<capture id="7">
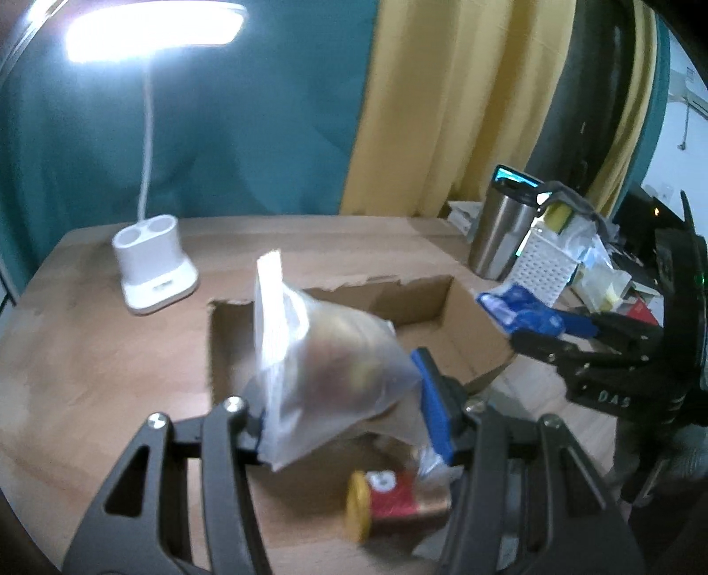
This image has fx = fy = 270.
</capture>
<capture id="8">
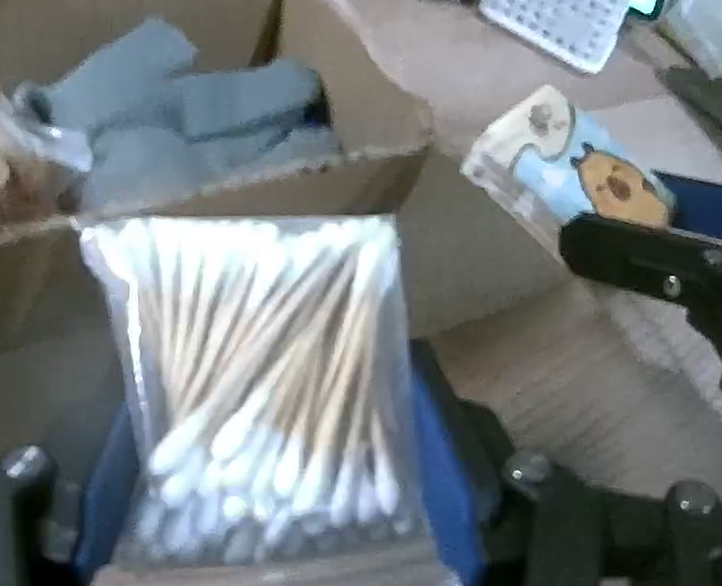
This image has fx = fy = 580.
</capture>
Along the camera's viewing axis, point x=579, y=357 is 9.6 in out.
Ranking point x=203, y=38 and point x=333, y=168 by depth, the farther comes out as point x=203, y=38.
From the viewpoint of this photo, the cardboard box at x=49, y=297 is 6.0 in away.
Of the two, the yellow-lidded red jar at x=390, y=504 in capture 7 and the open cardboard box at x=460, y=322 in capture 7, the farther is the open cardboard box.
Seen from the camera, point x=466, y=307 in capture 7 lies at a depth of 10.9 in.
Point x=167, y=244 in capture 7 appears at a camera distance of 10.9 in.
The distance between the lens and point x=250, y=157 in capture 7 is 15.1 in.
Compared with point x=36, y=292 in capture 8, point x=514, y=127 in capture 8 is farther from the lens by 1.2 in.
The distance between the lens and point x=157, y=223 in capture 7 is 10.9 in.
